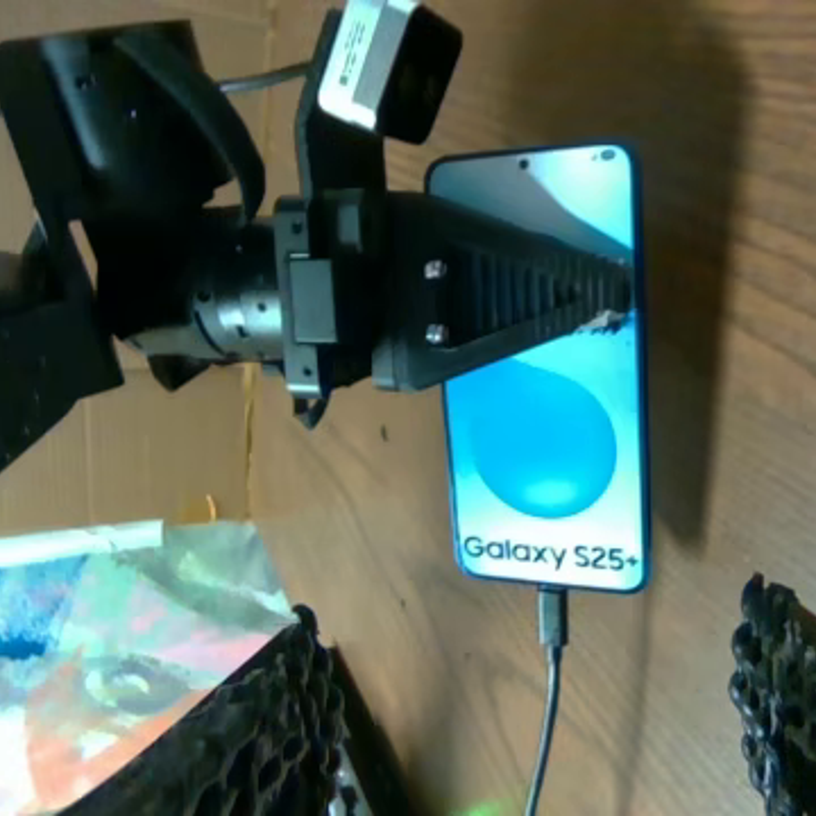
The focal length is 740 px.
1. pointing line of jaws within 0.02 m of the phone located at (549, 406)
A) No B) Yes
A
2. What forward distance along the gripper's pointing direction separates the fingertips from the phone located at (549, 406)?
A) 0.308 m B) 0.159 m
B
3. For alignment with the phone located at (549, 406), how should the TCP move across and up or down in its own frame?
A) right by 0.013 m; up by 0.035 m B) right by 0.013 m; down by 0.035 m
B
